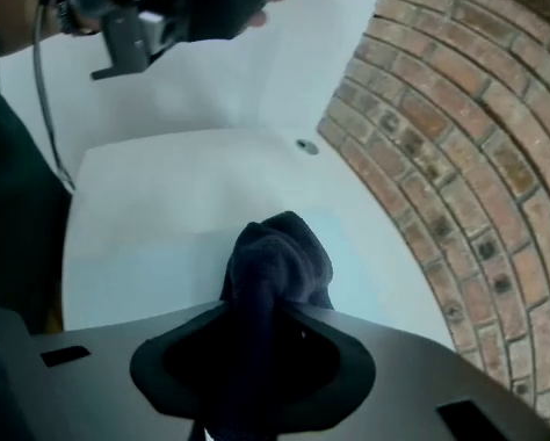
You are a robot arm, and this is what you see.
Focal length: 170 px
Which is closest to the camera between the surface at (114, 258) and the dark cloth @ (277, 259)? the dark cloth @ (277, 259)
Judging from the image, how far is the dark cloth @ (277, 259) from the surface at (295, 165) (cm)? 31.0 centimeters
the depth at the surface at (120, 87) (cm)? 21.3 centimeters
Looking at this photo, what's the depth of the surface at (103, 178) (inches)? 8.5 inches
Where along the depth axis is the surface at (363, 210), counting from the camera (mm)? 375 millimeters
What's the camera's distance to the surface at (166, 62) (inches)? 8.8 inches
